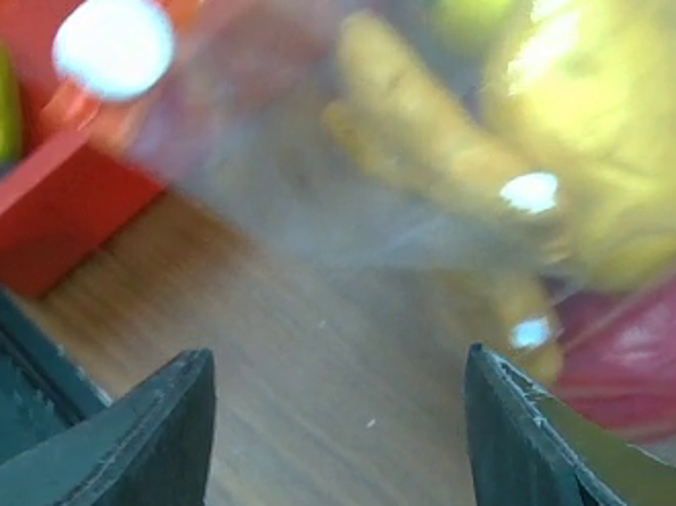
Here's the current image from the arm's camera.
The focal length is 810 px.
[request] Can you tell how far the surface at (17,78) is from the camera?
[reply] 17.9 in.
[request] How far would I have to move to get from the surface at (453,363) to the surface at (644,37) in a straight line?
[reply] 6.4 in.
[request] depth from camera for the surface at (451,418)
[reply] 12.5 in.
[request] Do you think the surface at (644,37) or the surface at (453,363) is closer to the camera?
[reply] The surface at (644,37).
